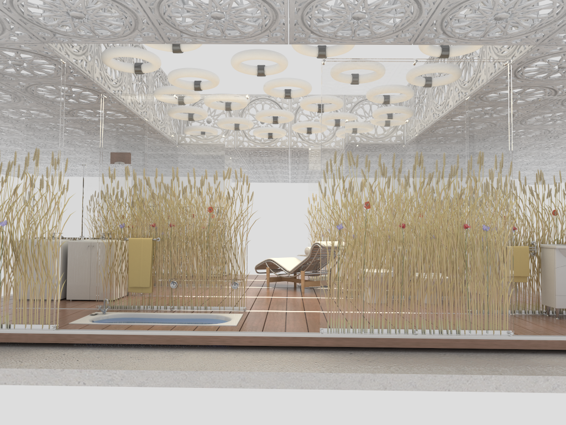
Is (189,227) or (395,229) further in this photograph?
(189,227)

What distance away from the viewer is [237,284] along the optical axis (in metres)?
5.84

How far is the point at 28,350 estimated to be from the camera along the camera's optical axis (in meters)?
4.52

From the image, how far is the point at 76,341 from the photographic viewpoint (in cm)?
463

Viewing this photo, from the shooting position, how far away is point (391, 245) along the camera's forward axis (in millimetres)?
4602

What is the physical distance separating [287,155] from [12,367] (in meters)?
8.70

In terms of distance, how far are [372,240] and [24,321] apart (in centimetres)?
336

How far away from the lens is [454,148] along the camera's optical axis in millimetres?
4628

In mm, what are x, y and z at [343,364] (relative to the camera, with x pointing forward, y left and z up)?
(4151, -512, -1285)

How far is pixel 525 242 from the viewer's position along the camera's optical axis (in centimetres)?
582

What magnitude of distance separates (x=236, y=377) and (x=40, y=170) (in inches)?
106

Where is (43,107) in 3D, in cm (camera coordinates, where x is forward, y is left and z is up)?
(470, 230, 100)

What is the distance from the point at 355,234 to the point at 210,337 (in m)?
1.66

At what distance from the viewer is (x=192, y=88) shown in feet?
23.2

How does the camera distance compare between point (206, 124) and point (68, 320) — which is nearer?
point (68, 320)

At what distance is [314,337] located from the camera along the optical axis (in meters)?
4.59

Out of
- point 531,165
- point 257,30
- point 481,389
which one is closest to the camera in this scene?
point 481,389

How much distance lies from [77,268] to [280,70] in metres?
3.75

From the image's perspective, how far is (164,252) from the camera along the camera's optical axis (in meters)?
5.88

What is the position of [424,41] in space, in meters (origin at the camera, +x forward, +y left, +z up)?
(4.73, -1.37, 1.64)

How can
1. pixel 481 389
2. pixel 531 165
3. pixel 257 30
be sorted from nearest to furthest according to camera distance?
pixel 481 389, pixel 257 30, pixel 531 165

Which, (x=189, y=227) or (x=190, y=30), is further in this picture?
(x=189, y=227)

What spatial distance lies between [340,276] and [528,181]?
9.41ft
